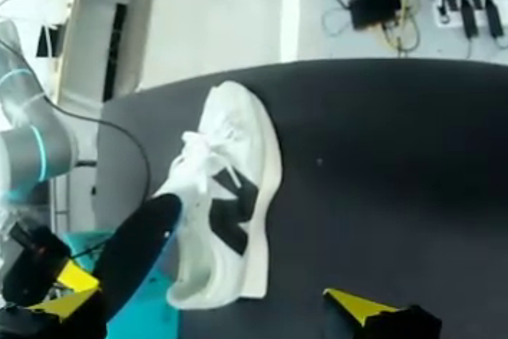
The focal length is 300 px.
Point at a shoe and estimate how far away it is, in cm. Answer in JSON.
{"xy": [227, 173], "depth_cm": 34.8}
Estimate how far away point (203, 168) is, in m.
0.34
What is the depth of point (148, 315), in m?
0.53
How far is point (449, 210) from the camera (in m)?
0.20
